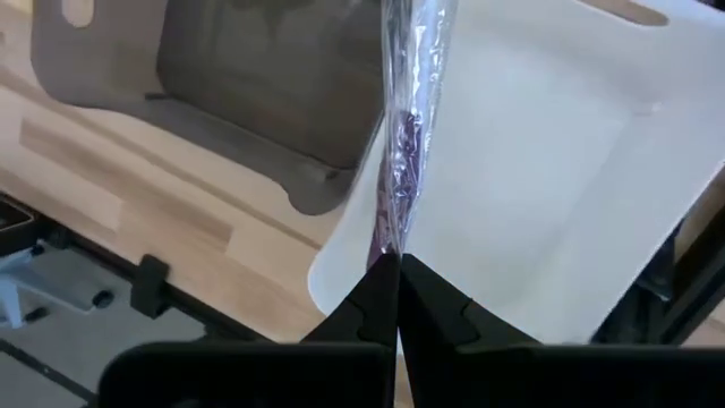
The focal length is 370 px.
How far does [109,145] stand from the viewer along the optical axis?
301mm

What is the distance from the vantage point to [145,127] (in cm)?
29.0

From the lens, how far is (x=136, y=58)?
276 mm

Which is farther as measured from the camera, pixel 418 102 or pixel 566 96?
pixel 566 96

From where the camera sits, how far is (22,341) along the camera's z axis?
57.04 inches

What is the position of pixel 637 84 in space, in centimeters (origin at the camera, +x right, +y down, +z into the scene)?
(16.1, -7.1, 21.2)

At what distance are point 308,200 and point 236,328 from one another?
0.140 m

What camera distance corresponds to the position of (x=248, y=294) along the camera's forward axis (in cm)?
31.0

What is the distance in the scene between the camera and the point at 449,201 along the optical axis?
0.254 meters

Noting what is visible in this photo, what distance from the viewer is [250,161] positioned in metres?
0.278

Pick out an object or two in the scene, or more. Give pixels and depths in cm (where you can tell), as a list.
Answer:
- wrapped toothbrush (404, 135)
- white tray (544, 194): 24.0 cm

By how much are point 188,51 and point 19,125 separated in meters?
0.182

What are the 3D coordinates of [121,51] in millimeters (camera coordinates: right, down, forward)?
(-183, -118, 277)

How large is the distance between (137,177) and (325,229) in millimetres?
167

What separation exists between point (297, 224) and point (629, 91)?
0.234 m

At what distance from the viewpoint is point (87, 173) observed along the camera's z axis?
31.4 centimetres

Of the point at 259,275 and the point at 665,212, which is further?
the point at 259,275

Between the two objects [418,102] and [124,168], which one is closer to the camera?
[418,102]
